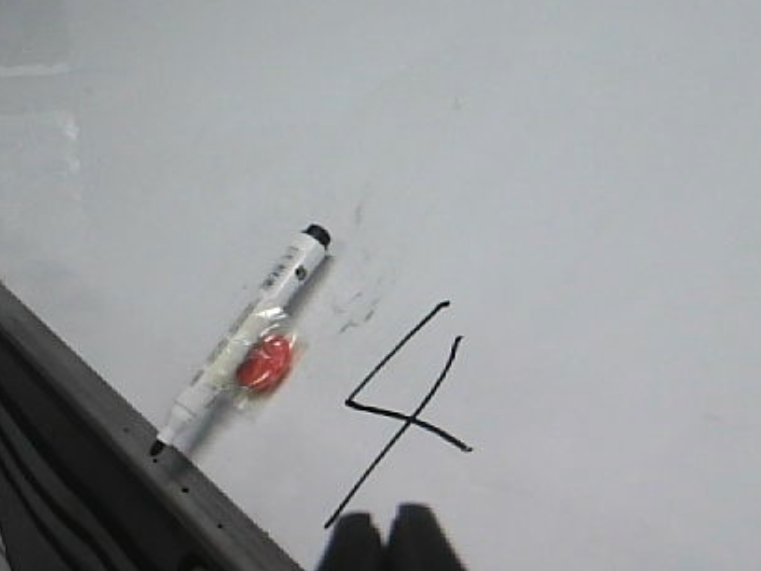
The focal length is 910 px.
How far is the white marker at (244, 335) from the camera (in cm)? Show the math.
Actual size: about 13.4 cm
Edges: (156, 455), (324, 228)
Apparent size = sqrt((324 - 156)^2 + (455 - 228)^2) = 282 px
Distance = focal length * actual size / apparent size = 910 * 13.4 / 282 = 43.2 cm
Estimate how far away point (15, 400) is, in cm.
58.4
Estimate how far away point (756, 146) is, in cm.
34.4
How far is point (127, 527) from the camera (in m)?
0.473
